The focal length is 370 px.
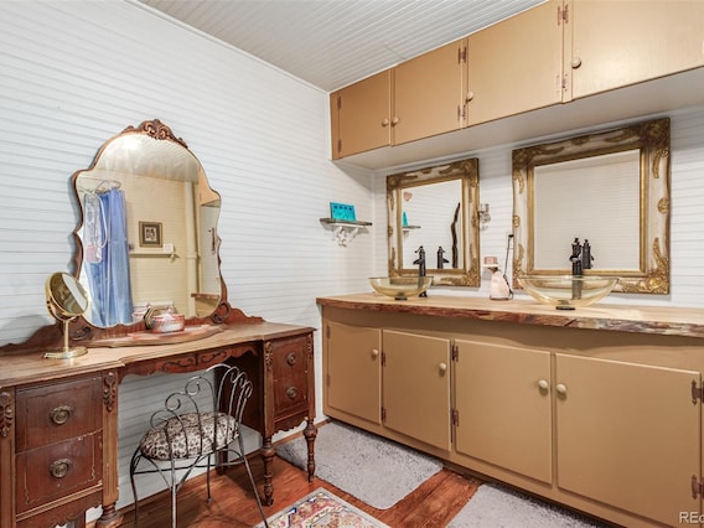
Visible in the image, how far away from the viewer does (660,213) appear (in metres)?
1.96

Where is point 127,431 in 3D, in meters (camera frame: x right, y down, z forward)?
(-1.16, 0.87, 1.97)

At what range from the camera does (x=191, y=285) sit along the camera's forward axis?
217 centimetres

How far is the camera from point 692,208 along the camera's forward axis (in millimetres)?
1898

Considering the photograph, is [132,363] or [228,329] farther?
[228,329]

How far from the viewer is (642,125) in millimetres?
2012

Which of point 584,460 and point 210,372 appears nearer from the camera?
point 584,460

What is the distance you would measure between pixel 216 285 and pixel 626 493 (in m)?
2.29

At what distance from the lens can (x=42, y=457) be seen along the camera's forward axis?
4.24 ft

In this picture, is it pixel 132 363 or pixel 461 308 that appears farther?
pixel 461 308

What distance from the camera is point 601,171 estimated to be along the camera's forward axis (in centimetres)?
215

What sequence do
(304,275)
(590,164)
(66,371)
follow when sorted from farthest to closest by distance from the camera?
(304,275), (590,164), (66,371)

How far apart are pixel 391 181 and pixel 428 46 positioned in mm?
1083

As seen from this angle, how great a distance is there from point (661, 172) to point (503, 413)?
5.06 ft

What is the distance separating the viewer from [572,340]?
1745 millimetres

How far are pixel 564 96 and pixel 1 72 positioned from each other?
2561 mm

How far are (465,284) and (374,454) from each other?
4.34 ft

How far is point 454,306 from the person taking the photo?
7.03ft

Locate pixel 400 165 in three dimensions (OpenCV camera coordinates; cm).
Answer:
(41, -83, 312)

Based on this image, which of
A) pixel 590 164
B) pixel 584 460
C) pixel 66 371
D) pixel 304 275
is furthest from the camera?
pixel 304 275

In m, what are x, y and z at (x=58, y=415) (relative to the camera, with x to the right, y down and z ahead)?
(-1.01, 0.52, 1.32)

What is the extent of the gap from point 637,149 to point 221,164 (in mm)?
2422

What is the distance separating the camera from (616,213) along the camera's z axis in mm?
2095
